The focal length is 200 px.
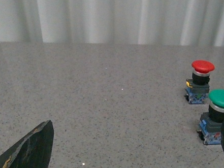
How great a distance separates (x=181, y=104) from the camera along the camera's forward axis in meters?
0.38

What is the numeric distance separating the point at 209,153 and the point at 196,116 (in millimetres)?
79

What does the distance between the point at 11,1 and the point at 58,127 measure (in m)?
0.51

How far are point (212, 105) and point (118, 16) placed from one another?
0.47 m

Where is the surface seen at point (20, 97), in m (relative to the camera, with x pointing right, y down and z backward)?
(-0.177, 0.027, -0.395)

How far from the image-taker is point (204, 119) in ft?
0.94

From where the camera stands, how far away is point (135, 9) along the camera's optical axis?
62.8 centimetres

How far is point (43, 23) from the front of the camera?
648mm

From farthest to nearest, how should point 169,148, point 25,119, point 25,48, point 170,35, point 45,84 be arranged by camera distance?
point 170,35
point 25,48
point 45,84
point 25,119
point 169,148

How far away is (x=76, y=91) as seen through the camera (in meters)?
0.41

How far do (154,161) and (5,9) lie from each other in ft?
2.10

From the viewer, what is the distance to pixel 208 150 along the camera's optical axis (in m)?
0.28

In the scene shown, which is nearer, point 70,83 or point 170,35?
point 70,83

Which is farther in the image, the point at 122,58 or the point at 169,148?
the point at 122,58

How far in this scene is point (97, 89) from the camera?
1.390 ft

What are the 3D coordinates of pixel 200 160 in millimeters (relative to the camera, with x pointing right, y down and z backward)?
(118, 102, -267)

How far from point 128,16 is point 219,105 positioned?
47.0 cm

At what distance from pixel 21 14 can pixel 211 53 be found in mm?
621

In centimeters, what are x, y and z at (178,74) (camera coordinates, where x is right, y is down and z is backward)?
(16.0, -2.5, -48.7)

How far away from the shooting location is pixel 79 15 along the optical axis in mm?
658

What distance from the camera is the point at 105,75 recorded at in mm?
474

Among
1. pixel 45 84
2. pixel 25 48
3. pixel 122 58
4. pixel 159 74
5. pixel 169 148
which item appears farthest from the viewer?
pixel 25 48

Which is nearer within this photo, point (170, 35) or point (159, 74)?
point (159, 74)
